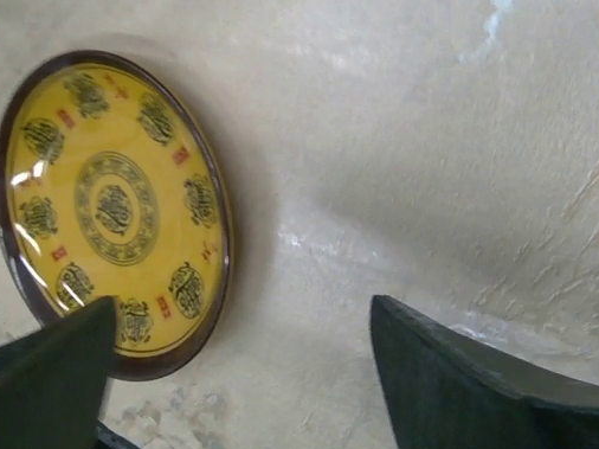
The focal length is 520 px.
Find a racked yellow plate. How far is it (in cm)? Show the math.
Location: (109, 199)
Edges: (57, 56), (167, 373)
Size in pixels = √((167 - 57)² + (373 - 56)²) = 336 px
Physical size ≈ 15.0 cm
Depth = focal length · physical size / size in pixels = 520 · 15.0 / 336 = 23.2 cm
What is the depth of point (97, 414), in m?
0.122
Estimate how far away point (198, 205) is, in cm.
21.8
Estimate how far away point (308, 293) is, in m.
0.201
